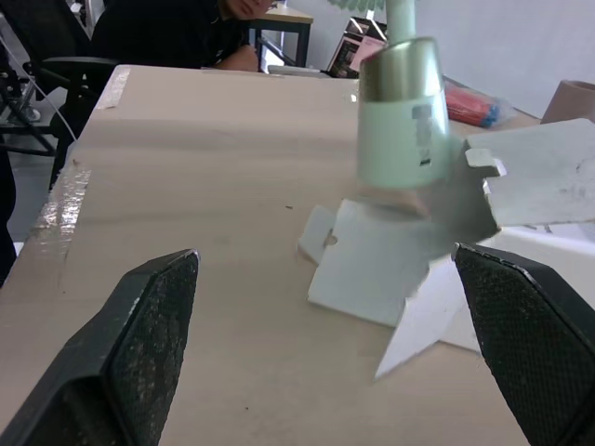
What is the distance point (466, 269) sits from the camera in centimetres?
9.8

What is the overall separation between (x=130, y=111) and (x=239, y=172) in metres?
0.207

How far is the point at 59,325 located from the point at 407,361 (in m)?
0.189

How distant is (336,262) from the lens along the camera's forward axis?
10.13 inches

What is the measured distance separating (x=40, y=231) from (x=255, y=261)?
0.153 metres

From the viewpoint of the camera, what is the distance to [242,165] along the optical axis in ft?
1.195

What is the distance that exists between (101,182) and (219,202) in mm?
106

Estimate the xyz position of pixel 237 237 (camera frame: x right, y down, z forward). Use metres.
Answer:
(-0.043, 0.009, 0.270)

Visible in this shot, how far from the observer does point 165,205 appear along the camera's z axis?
0.293m

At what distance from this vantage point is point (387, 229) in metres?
0.297

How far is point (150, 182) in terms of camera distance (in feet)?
1.052

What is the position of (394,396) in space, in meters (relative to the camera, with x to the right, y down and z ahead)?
(0.049, 0.085, 0.179)

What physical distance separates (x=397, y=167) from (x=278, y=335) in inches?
5.74

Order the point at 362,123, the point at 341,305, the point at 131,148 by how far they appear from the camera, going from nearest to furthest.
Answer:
the point at 341,305 < the point at 362,123 < the point at 131,148

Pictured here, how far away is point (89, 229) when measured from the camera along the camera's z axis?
25.9cm

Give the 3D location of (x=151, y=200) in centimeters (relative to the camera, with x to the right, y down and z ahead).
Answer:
(-12.0, -2.1, 29.9)

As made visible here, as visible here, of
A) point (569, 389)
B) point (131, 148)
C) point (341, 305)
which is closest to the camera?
point (569, 389)

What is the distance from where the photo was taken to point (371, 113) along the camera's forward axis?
0.262 meters

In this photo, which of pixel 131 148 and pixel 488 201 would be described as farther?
pixel 131 148

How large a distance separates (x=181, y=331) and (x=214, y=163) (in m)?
0.296

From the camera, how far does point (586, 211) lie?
15.9cm

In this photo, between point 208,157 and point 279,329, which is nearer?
point 279,329

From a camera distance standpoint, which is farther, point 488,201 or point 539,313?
point 488,201
